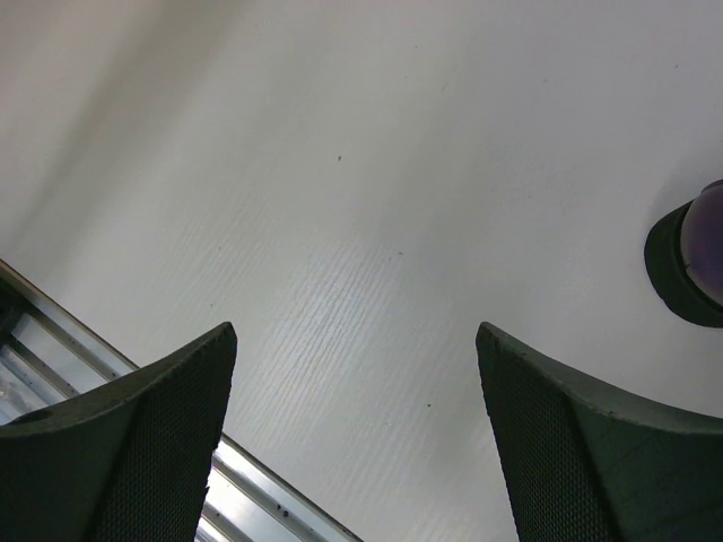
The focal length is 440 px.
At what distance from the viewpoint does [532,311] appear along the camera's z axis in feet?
0.88

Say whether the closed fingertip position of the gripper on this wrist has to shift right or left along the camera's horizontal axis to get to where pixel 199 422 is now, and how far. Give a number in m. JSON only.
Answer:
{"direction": "left", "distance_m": 0.040}

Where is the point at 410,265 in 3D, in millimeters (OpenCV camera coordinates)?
(33, -4, 290)

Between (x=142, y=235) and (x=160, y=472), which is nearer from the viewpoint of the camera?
(x=160, y=472)

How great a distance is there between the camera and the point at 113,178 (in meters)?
0.36

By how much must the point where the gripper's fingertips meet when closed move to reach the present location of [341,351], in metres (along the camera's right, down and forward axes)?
(-0.010, 0.032, 0.142)

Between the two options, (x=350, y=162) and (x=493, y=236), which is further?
(x=350, y=162)

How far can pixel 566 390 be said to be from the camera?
88mm

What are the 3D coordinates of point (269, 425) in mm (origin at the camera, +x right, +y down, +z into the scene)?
(-60, 102, 293)

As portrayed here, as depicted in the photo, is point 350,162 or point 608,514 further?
point 350,162

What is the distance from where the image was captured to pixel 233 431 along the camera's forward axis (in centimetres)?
29.8

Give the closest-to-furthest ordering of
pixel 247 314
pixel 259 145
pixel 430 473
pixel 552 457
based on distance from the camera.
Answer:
1. pixel 552 457
2. pixel 430 473
3. pixel 247 314
4. pixel 259 145

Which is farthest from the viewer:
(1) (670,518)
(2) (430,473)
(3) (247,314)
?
(3) (247,314)

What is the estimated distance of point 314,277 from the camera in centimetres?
30.4

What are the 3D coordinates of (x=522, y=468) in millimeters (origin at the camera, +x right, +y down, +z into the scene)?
(40, 48, 107)

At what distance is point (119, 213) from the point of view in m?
0.35

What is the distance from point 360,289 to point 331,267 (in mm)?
26

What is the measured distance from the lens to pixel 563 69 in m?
0.29

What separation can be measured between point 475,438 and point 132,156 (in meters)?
0.33

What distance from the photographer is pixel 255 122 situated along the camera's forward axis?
13.22 inches

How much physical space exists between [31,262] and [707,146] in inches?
19.57

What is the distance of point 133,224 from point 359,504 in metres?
0.27

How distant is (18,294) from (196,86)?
22.5 centimetres

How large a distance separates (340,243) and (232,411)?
13.7 cm

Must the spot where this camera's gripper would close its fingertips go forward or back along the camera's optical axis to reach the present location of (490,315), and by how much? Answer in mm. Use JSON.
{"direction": "forward", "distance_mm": 124}

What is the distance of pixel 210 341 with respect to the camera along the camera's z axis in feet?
0.41

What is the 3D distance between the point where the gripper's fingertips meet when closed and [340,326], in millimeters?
146
